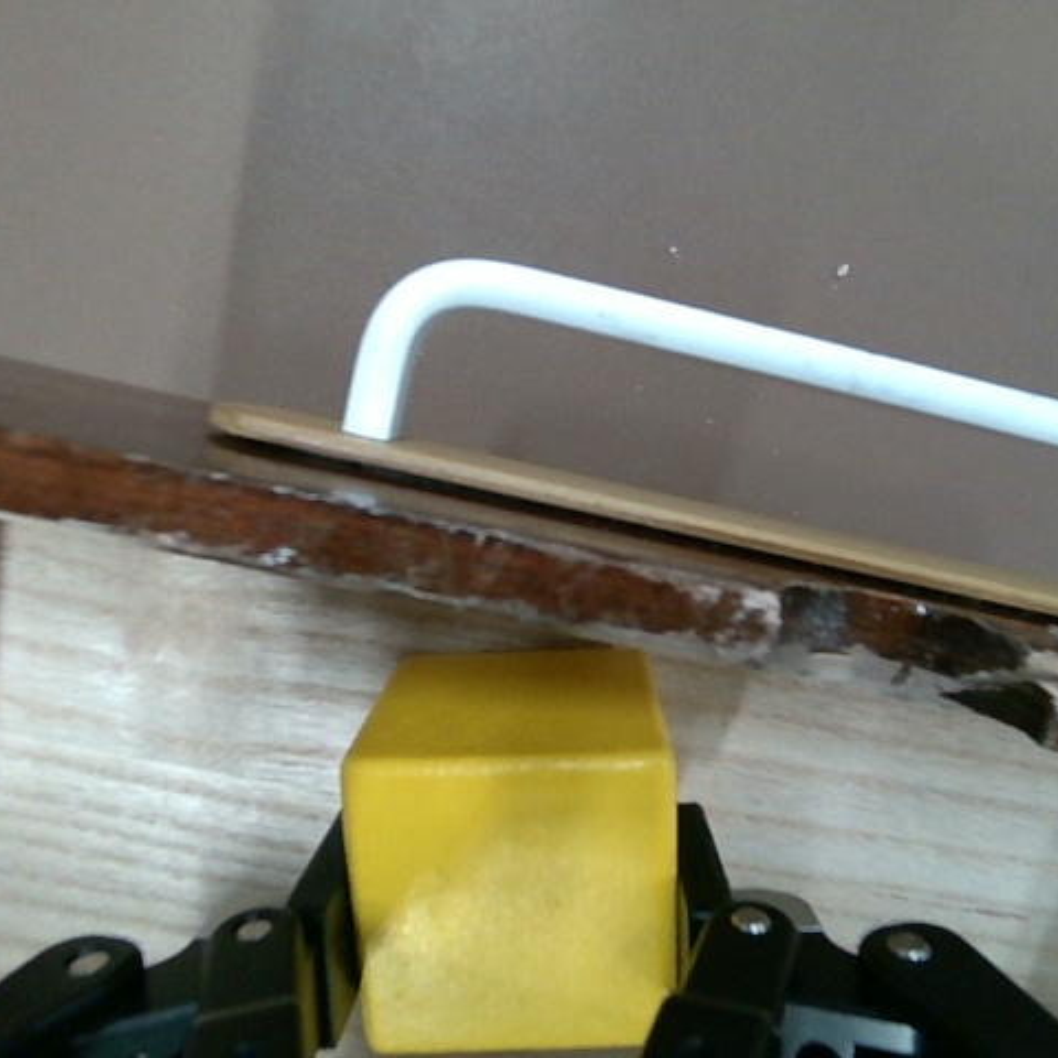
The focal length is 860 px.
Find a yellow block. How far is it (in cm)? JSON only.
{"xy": [512, 871], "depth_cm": 12.7}
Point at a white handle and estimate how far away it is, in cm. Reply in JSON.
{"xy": [818, 362], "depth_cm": 13.1}
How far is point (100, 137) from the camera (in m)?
0.25
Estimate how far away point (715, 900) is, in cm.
12.1
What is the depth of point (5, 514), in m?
0.09
